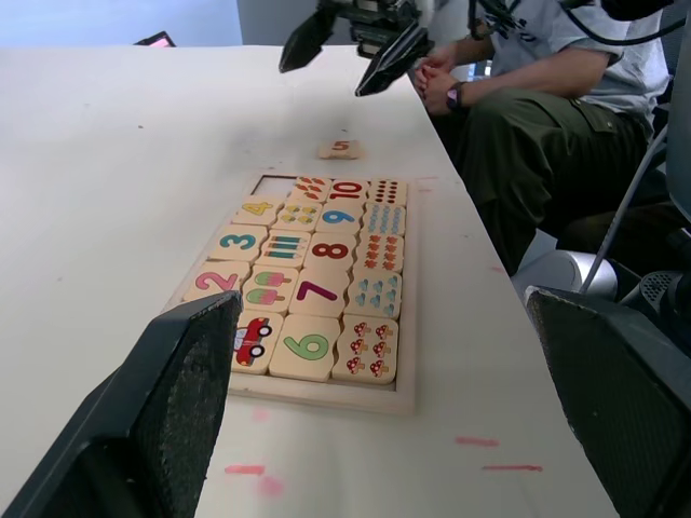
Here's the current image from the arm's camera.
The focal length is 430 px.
Determine whether the person at pixel (519, 97) is located at a distance greater than 2000 mm from the camera. Reply YES or NO. NO
the depth at the point at (387, 477)? 157 mm
What's the as-the-crow-flies distance from the point at (387, 477) to the person at pixel (519, 97)? 863 mm
Give an estimate of the distance between the point at (586, 393) and the point at (457, 426). 104 mm
Is the point at (394, 49) further back in the scene than the point at (586, 393)? Reply YES or NO. YES
Looking at this photo, what's the depth of the point at (220, 198)? 318 mm
